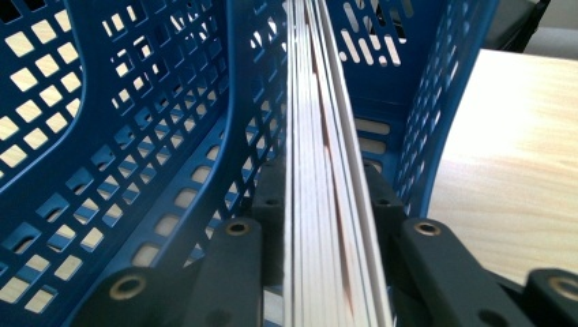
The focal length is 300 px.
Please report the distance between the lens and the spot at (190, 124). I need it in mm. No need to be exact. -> approx. 267 millimetres
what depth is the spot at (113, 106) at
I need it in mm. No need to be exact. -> approx. 166 millimetres
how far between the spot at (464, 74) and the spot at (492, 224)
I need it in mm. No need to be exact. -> approx. 153 millimetres
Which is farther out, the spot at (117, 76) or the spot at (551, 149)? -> the spot at (551, 149)
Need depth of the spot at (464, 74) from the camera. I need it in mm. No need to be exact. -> approx. 94 millimetres
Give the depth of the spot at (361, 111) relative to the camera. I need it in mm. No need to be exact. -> approx. 274 millimetres
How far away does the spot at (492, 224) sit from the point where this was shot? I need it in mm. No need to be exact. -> approx. 201 millimetres
